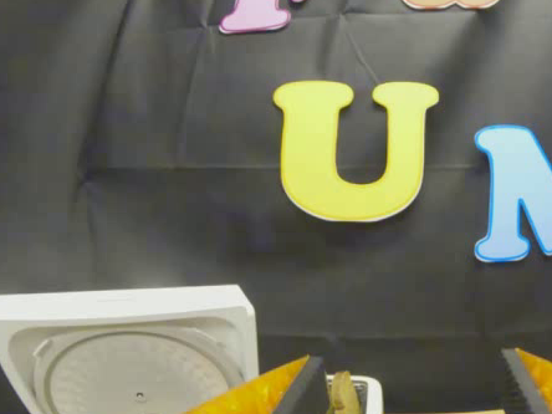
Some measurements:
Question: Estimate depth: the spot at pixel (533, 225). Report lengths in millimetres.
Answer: 707 mm

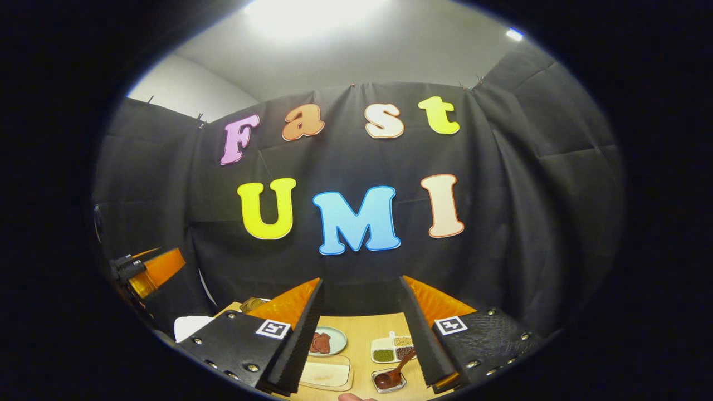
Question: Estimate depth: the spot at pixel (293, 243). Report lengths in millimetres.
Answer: 716 mm

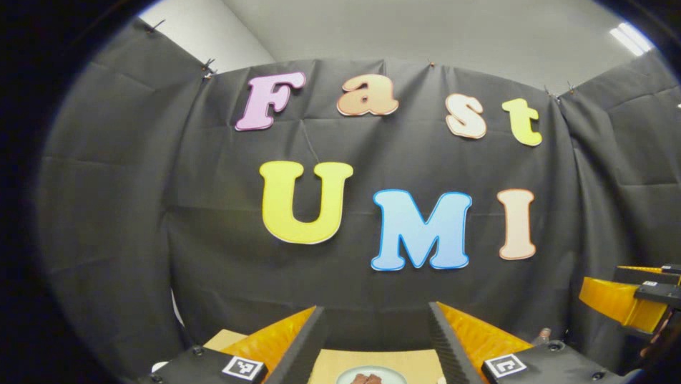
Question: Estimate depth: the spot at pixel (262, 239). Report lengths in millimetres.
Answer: 837 mm

